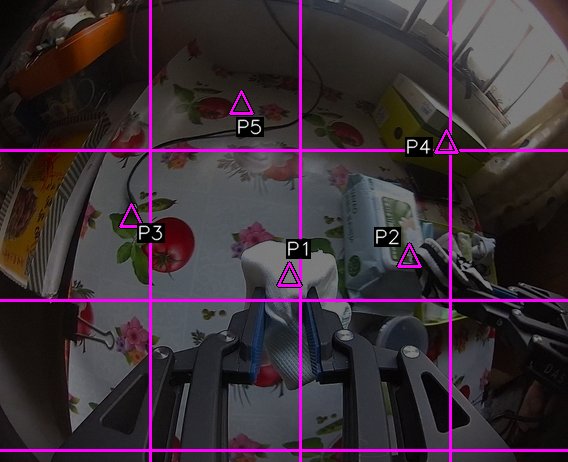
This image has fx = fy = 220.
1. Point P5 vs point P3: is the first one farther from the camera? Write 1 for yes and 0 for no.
1
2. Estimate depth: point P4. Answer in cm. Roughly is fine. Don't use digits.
Thirty centimetres.
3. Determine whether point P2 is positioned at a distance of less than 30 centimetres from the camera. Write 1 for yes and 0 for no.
1
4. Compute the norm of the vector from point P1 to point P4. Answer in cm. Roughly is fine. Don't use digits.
Forty-one centimetres.
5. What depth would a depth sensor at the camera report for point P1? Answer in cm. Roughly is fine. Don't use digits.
Eleven centimetres.
